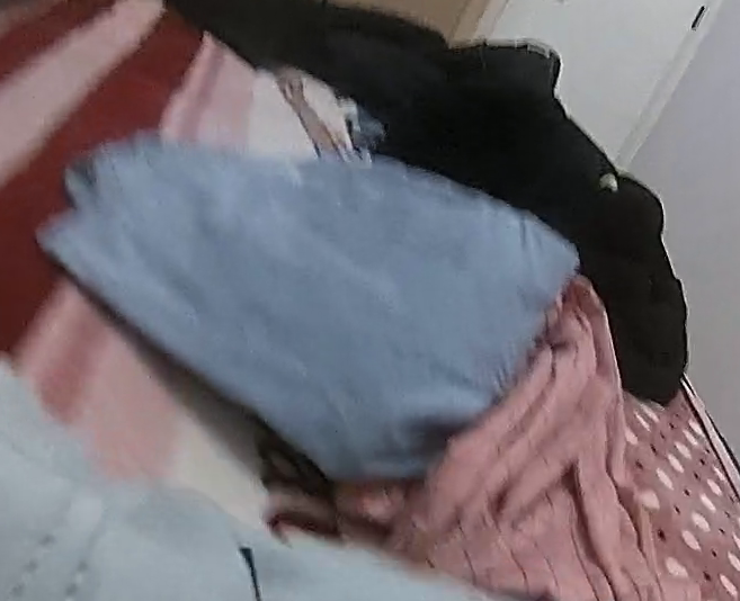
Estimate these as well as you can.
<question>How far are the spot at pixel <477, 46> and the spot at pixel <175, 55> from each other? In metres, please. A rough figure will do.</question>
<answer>0.40</answer>
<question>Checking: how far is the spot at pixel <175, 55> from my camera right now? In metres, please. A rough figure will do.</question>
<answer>0.75</answer>
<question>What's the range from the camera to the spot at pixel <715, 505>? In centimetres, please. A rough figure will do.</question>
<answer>49</answer>
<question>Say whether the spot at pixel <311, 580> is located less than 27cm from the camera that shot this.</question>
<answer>Yes</answer>
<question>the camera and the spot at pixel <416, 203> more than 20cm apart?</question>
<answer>Yes</answer>
